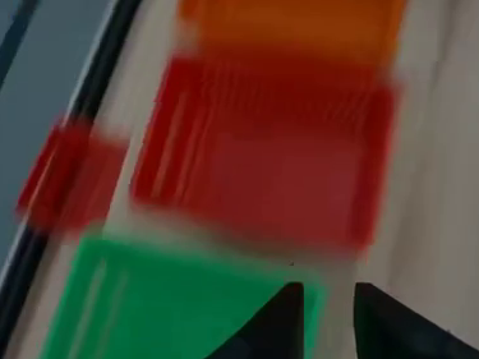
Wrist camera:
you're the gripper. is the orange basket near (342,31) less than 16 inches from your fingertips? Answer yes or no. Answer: yes
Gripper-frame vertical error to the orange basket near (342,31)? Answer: 3.7 inches up
